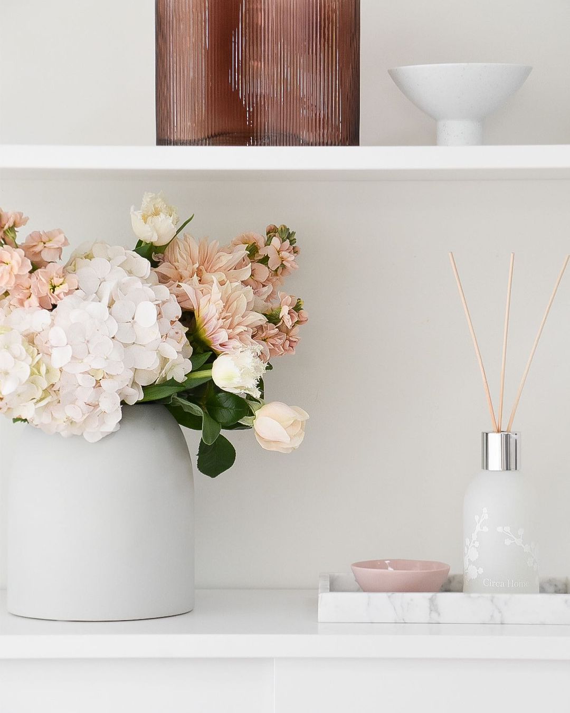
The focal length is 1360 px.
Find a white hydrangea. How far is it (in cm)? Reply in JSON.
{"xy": [108, 342], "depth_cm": 124.9}
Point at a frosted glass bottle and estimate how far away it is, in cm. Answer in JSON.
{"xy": [500, 522], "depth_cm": 130.1}
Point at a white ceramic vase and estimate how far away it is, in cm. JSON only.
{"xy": [102, 522], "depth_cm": 128.3}
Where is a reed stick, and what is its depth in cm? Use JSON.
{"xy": [474, 339], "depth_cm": 134.8}
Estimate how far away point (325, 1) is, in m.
1.302
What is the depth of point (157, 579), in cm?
130.0
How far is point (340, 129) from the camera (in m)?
1.311
